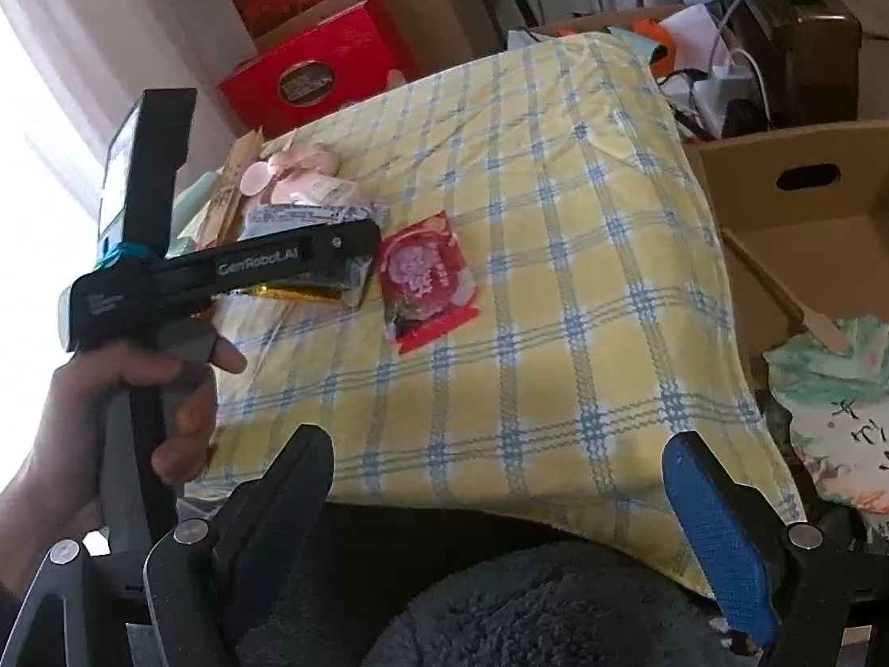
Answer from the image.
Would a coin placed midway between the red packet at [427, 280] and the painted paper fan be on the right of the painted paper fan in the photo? No
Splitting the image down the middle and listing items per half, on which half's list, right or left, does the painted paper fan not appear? Left
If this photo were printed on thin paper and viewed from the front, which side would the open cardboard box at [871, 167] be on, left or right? Right
